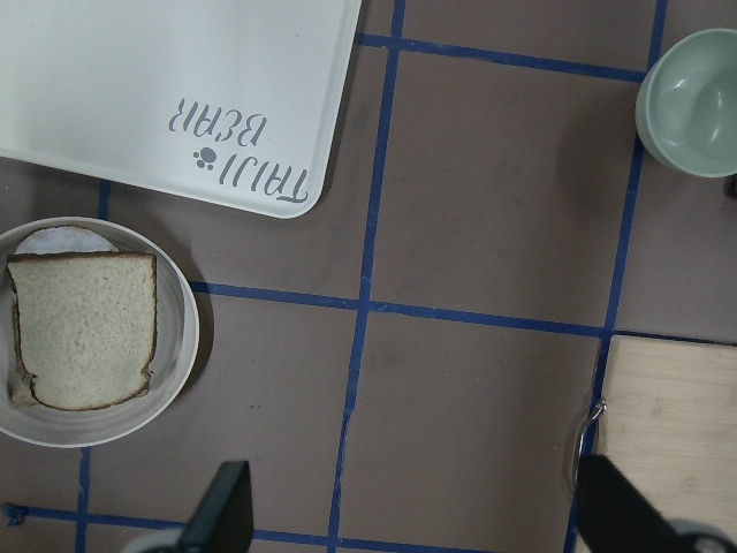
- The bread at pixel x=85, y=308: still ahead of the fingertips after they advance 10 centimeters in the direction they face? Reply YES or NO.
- YES
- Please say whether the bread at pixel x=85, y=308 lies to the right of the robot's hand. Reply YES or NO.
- NO
